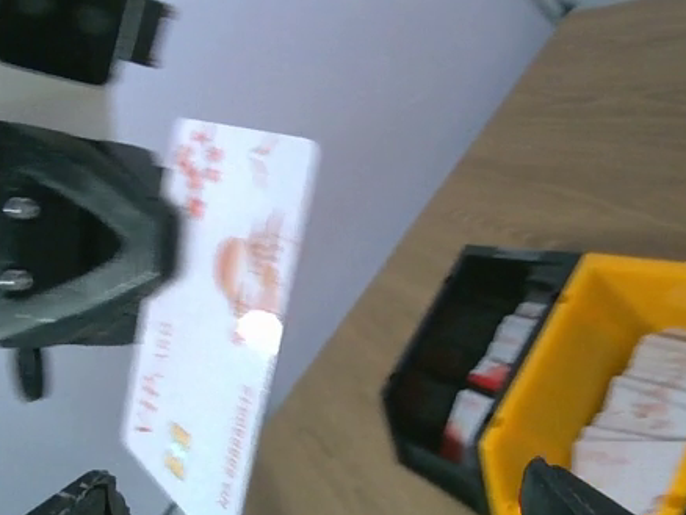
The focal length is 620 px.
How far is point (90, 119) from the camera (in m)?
0.206
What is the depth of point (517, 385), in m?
0.373
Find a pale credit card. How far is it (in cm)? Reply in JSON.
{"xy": [238, 182], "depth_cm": 12.8}
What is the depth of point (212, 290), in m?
0.133
